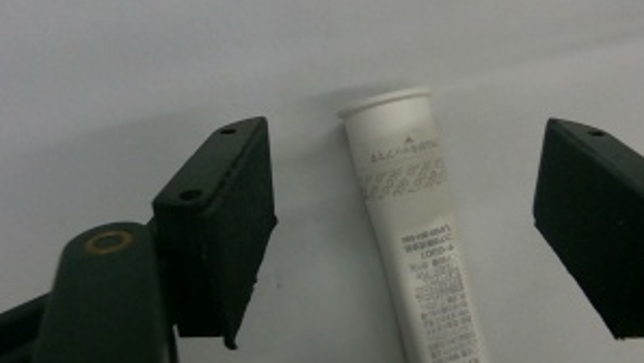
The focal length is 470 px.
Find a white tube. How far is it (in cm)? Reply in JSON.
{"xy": [416, 264], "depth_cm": 12.2}
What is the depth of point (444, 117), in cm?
14.8
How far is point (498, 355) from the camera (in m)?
0.146
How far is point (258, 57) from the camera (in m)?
0.139
